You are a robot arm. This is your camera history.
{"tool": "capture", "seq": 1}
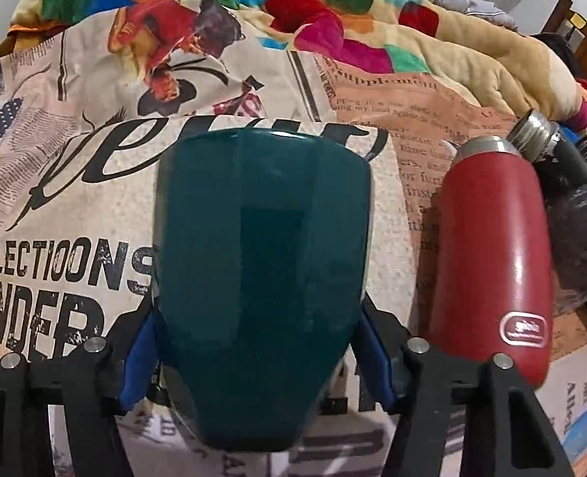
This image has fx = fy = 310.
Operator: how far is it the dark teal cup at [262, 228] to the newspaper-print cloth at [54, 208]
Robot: 14.7 cm.
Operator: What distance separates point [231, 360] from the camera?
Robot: 8.3 cm.
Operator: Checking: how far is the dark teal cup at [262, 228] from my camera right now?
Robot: 7.8 cm.
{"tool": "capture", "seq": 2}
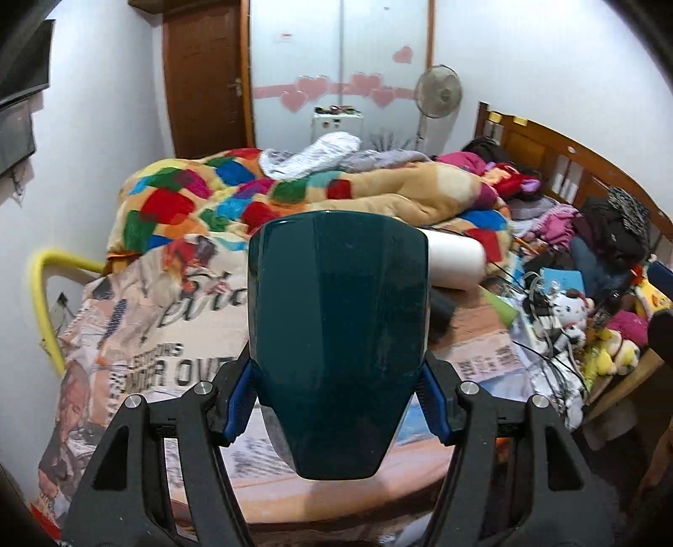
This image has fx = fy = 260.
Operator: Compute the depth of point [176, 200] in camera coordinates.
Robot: 66.4 cm.
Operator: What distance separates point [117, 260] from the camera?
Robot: 63.2 cm.
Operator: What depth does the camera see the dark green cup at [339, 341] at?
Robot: 6.8 cm.
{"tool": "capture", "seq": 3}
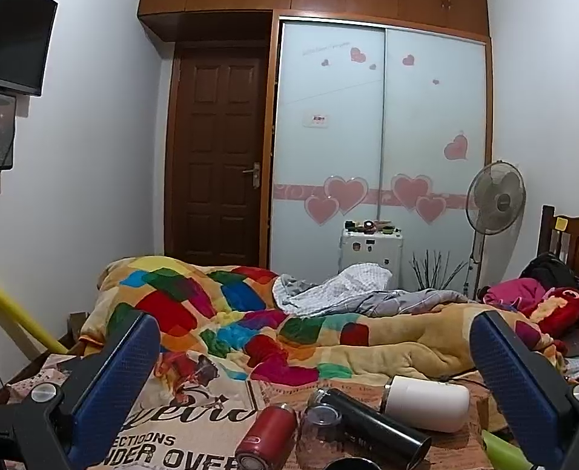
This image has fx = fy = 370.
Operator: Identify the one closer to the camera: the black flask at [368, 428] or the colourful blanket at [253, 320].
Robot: The black flask.
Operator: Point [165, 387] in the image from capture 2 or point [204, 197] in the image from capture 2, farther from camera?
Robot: Point [204, 197] in the image from capture 2.
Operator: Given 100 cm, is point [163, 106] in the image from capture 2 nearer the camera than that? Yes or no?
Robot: No.
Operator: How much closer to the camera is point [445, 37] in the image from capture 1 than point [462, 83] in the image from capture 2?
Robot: 96.3 cm.
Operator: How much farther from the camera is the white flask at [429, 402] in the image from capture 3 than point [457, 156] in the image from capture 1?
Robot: 38.2 cm.
